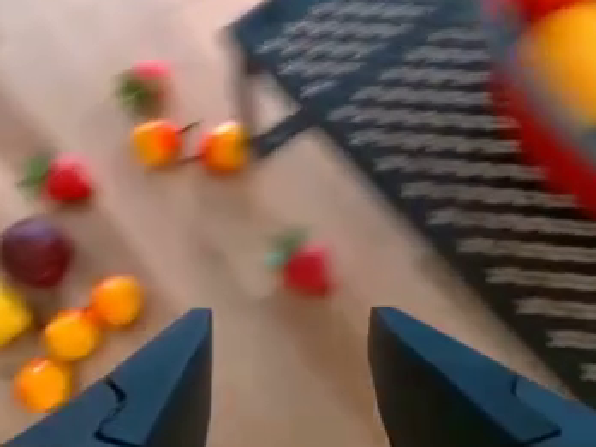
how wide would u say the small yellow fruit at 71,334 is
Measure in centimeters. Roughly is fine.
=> 3 centimeters
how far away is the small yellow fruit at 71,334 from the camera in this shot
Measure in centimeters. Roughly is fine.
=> It's roughly 34 centimeters from the lens.
